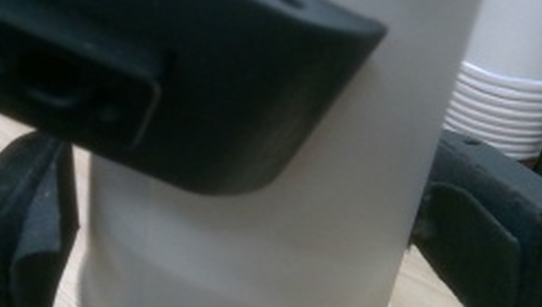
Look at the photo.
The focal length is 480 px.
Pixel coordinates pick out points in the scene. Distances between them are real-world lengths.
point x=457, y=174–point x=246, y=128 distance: 2 in
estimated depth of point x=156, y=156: 2 in
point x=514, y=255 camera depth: 3 in
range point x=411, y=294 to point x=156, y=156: 8 in
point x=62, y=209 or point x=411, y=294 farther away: Point x=411, y=294
